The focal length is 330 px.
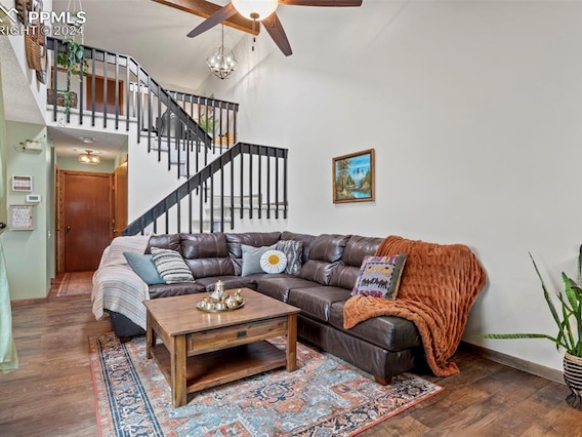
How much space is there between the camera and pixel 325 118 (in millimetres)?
4543

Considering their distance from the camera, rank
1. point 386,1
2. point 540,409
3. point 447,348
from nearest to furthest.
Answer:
point 540,409
point 447,348
point 386,1

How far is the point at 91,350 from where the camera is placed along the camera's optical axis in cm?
283

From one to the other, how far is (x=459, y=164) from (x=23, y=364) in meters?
3.92

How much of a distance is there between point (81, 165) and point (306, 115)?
4.97 meters

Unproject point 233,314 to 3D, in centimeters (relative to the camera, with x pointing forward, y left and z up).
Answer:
(233, 40, -67)

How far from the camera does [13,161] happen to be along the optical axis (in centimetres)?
417

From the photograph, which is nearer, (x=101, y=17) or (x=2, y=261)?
(x=2, y=261)

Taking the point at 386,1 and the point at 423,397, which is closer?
the point at 423,397

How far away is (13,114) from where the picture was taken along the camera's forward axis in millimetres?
3885

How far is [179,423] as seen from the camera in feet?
6.01

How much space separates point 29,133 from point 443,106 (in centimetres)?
490

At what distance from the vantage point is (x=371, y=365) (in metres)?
2.33

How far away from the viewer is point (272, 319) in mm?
2391

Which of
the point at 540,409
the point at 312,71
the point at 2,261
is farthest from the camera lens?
the point at 312,71

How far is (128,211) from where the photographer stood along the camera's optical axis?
498 cm

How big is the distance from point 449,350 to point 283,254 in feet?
6.88

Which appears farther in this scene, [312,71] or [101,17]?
[101,17]

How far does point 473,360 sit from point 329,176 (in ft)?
8.62

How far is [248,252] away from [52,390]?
229 centimetres

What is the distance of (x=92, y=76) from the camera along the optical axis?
181 inches

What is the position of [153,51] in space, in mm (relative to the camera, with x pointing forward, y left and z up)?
(7080, 2936, 3544)

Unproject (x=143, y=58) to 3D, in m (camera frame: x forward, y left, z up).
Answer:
(7.36, 3.26, 3.53)
